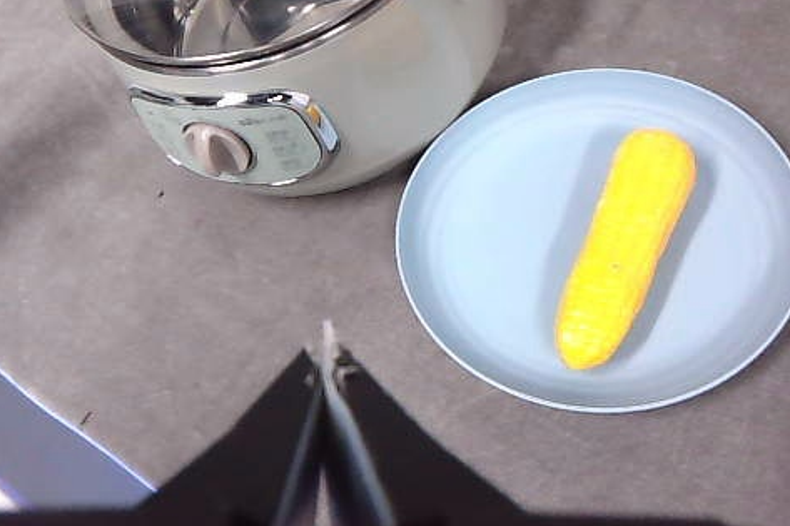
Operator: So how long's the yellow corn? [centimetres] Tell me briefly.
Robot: Tip to tip, the yellow corn measures about 12.8cm.
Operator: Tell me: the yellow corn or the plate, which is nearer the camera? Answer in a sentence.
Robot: Of the yellow corn and the plate, the shallower in depth is the yellow corn.
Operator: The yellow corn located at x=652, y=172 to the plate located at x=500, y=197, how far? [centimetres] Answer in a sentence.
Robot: The distance from the yellow corn located at x=652, y=172 to the plate located at x=500, y=197 is 8.4cm.
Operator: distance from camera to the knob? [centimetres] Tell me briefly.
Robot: Looking through the camera, the knob is about 40.0cm away.
